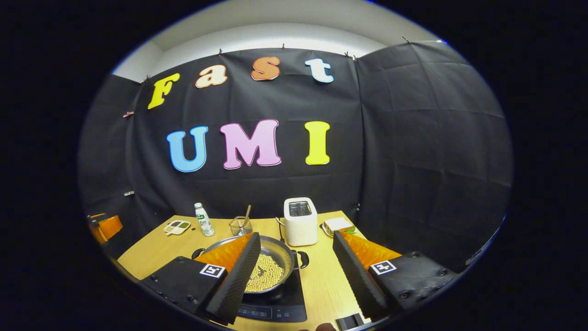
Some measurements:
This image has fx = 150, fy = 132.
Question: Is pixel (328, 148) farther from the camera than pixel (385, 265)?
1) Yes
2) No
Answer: 1

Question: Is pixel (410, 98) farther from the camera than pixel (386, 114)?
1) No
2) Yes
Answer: 1

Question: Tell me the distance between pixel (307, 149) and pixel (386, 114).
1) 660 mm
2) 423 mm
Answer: 1

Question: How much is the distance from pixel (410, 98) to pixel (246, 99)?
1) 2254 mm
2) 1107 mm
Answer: 2

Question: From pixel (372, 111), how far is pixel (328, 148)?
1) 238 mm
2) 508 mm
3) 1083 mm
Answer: 2

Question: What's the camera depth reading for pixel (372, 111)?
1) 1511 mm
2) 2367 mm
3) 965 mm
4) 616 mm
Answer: 3

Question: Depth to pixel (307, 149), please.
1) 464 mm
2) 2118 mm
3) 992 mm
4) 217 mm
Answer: 3

